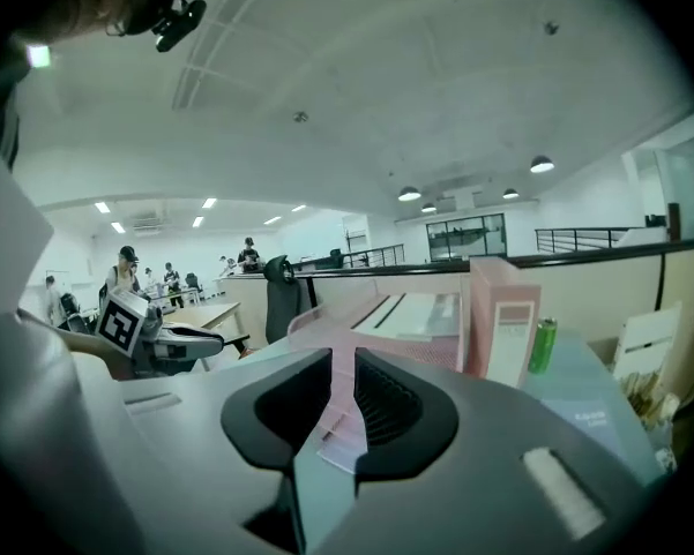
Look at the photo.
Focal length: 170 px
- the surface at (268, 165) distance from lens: 2.435 metres
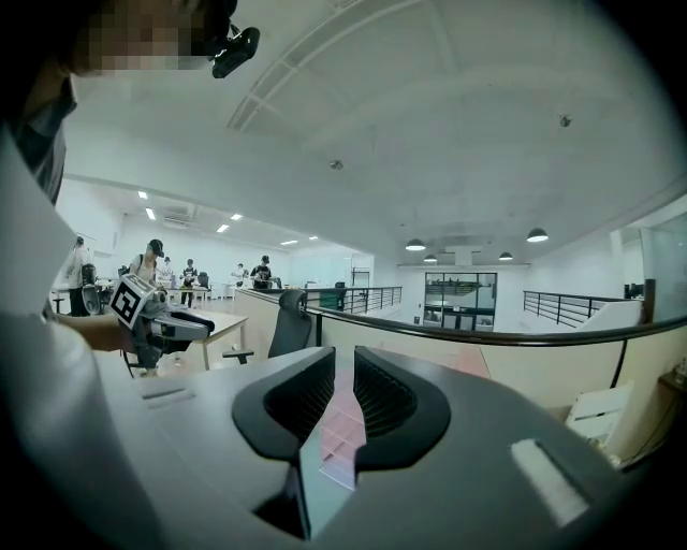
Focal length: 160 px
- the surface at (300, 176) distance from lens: 2.797 metres
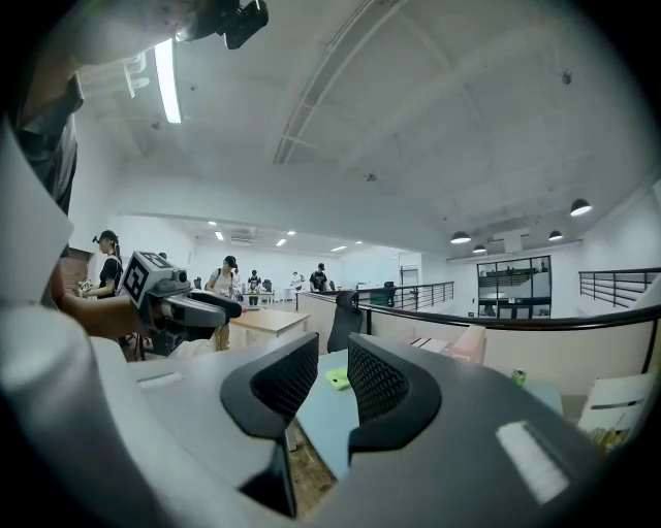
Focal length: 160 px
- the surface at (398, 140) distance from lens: 2.268 metres
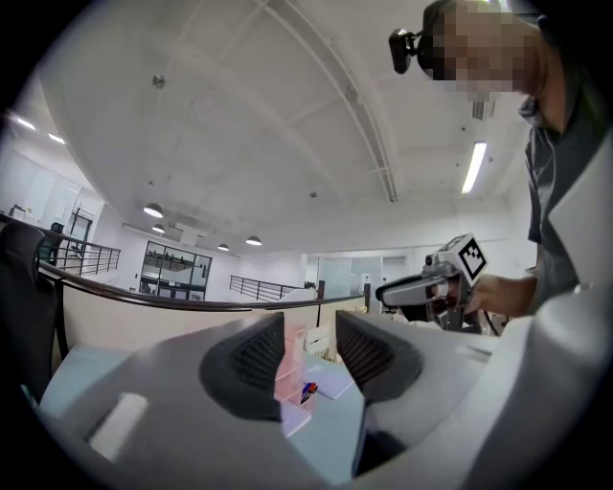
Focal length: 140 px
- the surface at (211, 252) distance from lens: 5.960 metres
